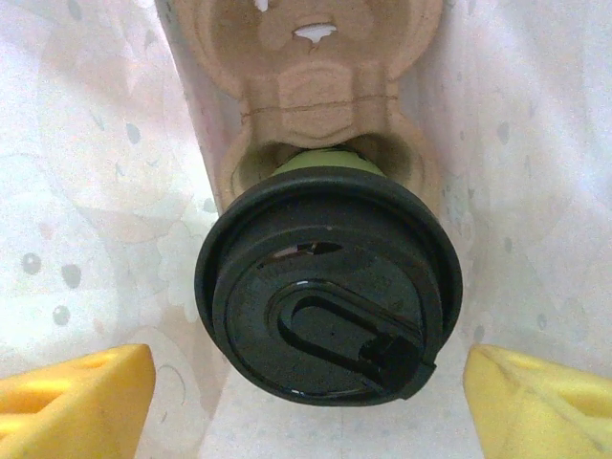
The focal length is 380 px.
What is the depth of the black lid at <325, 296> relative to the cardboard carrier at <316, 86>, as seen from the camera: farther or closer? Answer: closer
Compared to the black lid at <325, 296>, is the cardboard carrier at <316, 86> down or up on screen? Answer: up
